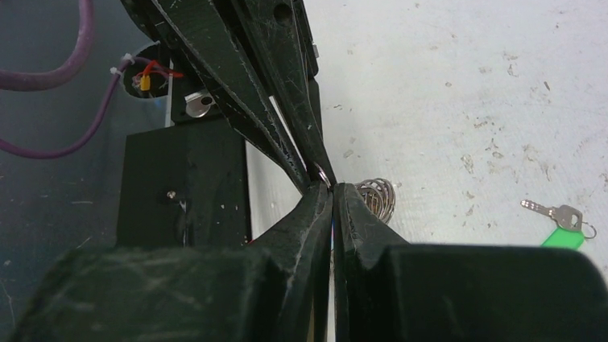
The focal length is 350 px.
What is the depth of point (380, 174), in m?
0.359
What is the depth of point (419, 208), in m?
0.339
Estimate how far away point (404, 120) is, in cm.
38.7
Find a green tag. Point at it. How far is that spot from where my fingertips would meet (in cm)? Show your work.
Where the fingertips would meet: pixel (331, 191), depth ≈ 14.9 cm
Green tag: pixel (570, 236), depth ≈ 31.3 cm
Forward = object depth - fingertip depth = 31.3 - 14.9 = 16.4 cm
Right of the fingertips ≈ 21.3 cm
Down from the fingertips ≈ 6.2 cm
Total distance = √(forward² + right² + down²) = √(16.4² + 21.3² + 6.2²) = 27.6 cm
